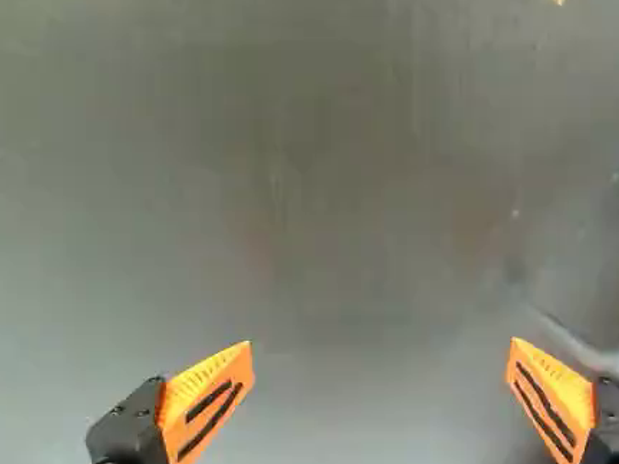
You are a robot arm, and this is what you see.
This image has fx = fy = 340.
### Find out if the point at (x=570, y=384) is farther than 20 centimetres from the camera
nope

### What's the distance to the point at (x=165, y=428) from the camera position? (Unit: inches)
approximately 5 inches

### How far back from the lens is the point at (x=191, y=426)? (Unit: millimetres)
approximately 137 millimetres

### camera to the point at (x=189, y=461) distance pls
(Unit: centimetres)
approximately 14 centimetres

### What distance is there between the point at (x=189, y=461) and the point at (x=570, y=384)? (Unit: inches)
approximately 6 inches

